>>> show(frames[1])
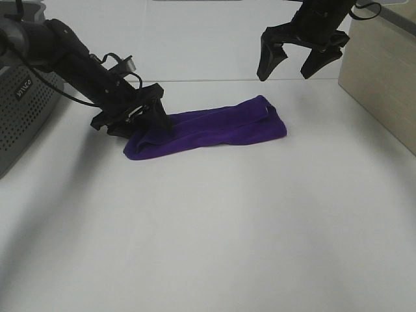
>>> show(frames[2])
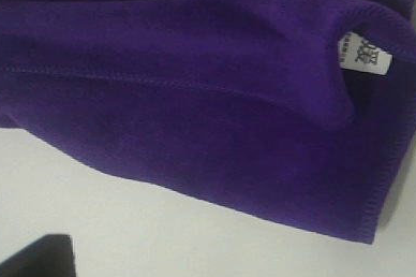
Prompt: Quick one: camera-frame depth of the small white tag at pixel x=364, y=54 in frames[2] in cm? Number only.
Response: 25.3

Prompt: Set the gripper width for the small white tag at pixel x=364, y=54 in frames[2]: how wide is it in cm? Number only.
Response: 1.4

